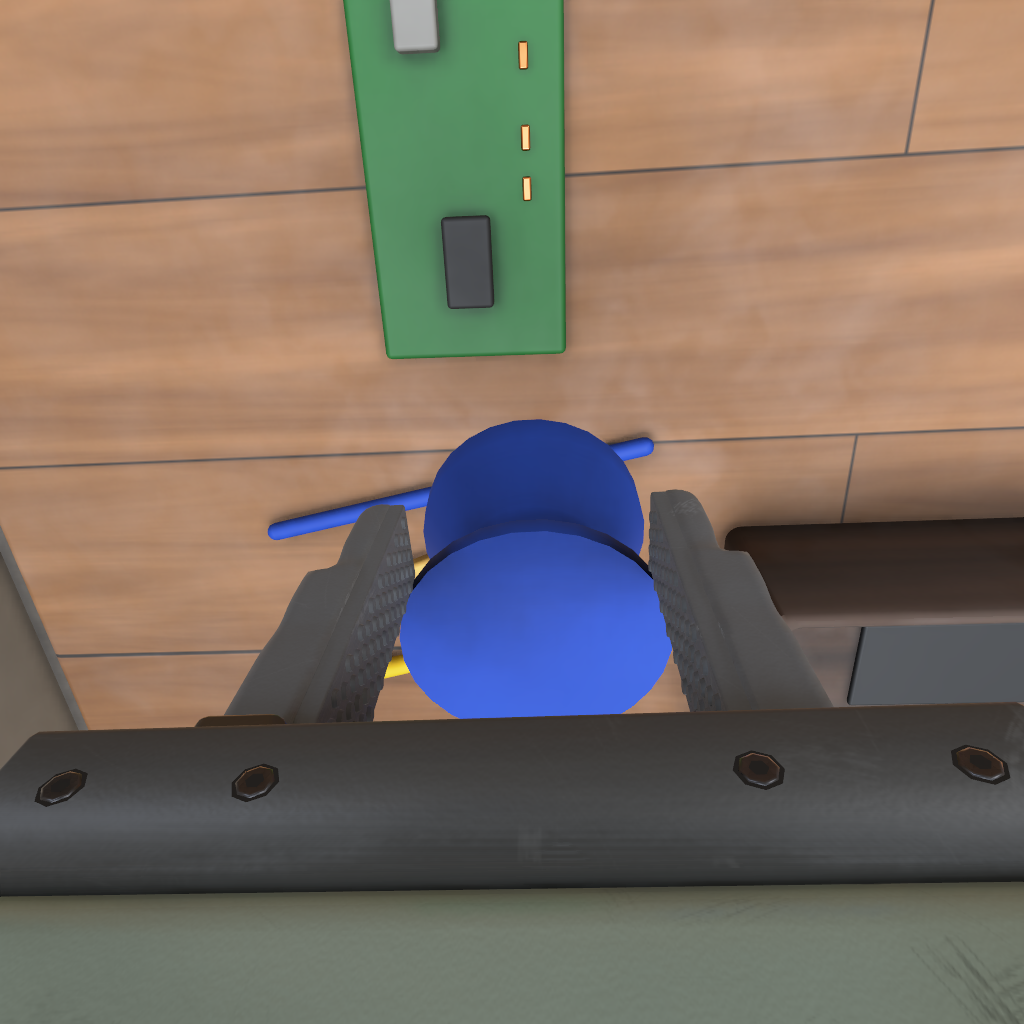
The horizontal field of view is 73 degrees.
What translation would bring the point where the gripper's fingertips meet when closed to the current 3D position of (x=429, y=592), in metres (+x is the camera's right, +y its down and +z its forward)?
(-0.024, 0.014, 0.000)

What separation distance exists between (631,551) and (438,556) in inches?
1.78

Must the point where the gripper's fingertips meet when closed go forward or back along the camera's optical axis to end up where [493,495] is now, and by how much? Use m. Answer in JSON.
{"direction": "forward", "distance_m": 0.026}

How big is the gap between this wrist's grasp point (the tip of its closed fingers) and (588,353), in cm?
20.4

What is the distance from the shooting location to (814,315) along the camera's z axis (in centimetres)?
33.4

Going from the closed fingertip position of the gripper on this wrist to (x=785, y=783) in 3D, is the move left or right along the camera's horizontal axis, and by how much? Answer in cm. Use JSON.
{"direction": "right", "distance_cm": 2.2}

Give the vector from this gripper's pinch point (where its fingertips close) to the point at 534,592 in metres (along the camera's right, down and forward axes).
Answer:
(0.001, 0.014, 0.000)

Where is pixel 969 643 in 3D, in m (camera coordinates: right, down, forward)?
(0.263, 0.075, 0.396)

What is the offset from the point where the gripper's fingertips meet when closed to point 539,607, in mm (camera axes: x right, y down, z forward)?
(3, 18, 2)

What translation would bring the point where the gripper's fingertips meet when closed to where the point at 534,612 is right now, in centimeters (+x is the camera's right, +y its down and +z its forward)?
(0.1, 1.9, 0.3)

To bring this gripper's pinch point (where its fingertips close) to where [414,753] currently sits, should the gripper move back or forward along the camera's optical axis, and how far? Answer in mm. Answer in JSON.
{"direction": "back", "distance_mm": 91}

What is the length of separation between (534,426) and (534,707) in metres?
0.079

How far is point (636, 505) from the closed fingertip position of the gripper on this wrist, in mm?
53

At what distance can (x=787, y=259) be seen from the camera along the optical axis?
0.323 m

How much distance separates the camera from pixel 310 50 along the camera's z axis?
0.293 meters

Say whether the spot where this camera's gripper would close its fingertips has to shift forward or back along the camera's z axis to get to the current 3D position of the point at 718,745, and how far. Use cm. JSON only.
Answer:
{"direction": "back", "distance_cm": 9.3}

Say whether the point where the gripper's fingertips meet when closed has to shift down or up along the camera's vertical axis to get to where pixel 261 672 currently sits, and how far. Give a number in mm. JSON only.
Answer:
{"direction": "down", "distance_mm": 19}

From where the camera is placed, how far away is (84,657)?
1.453 feet

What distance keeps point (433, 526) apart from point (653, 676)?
76mm

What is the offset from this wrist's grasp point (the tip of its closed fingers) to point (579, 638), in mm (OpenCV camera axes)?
(13, 26, 7)
